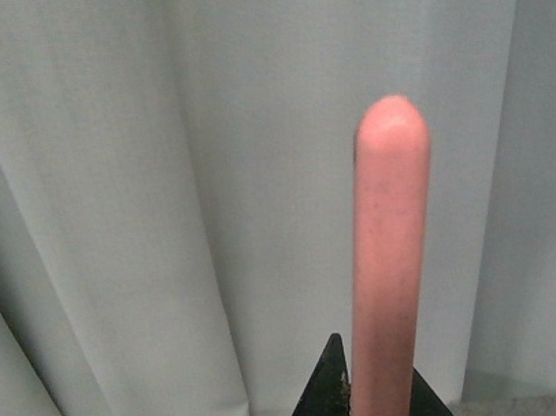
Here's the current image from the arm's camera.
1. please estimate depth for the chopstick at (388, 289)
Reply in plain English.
Maybe 6 cm.
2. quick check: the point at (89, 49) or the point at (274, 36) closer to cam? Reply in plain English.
The point at (89, 49) is nearer.
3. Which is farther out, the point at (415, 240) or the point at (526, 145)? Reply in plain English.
The more distant is the point at (526, 145).
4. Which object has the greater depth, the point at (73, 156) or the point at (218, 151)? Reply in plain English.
I think the point at (218, 151).
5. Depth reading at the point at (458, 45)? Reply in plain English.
Close to 24 cm.
